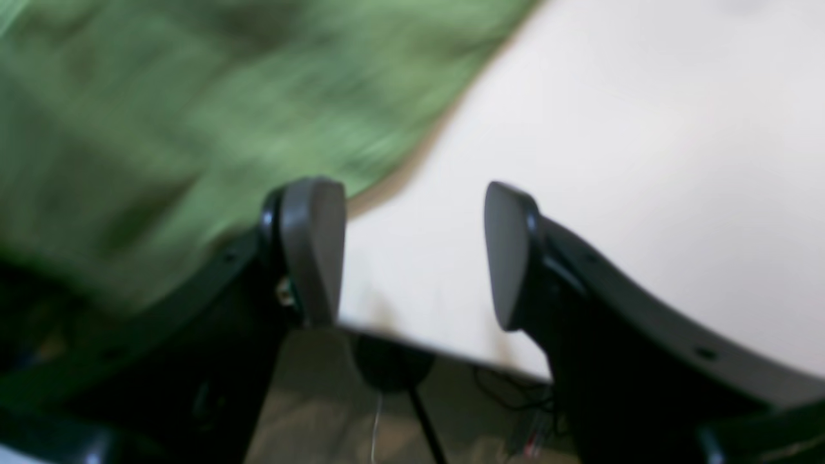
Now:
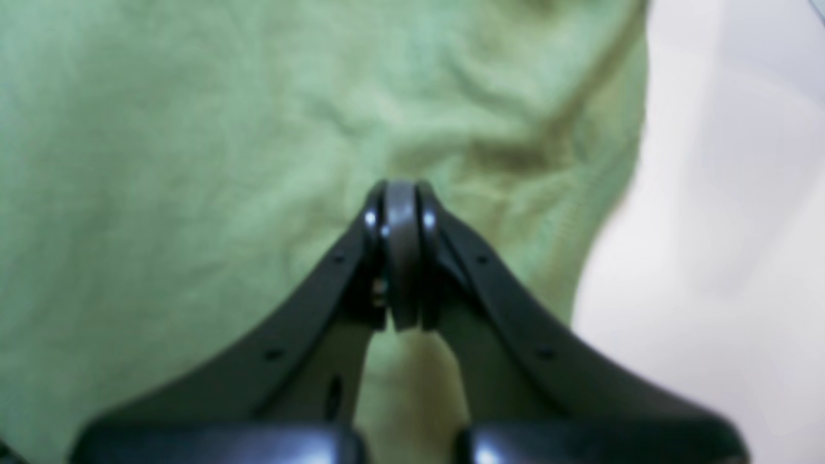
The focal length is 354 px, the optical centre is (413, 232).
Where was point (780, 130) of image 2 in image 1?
out of view
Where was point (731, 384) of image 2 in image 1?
[738, 126]
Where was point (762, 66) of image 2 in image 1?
out of view
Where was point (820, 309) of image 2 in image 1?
out of view
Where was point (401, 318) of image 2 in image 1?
on the gripper
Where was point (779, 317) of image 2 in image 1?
[797, 58]
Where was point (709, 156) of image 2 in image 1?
out of view
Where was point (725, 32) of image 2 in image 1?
out of view
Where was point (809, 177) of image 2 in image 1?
out of view
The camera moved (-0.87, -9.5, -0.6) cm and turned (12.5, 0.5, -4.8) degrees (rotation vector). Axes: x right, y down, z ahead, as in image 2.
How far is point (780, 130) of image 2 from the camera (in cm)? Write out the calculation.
In image 1: out of view, so can't triangulate
Estimated depth: about 24.7 cm
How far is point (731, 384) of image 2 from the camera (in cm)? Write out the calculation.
In image 1: (738, 126)
Lens distortion: small
Corrected for the turn = (738, 126) rotated by (-12.5, -0.5, 4.8) degrees = (727, 233)
Shift in y = 233 - 384 = -151 px
Pixels from centre = 233 - 232 = 1 px
Depth = (focal length * move down - pixels from centre * move ahead) / shift = (354 * (-9.5) - 1 * (-0.6)) / (-151) = (-3363 - (-0.6)) / (-151) = -3362.4 / (-151) = 22.3 cm
